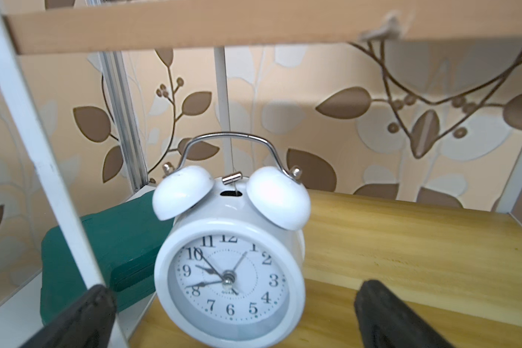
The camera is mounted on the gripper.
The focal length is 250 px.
Prompt: The round white twin-bell alarm clock at (229,279) within 71 millimetres of the fingers' ends?
Response: Yep.

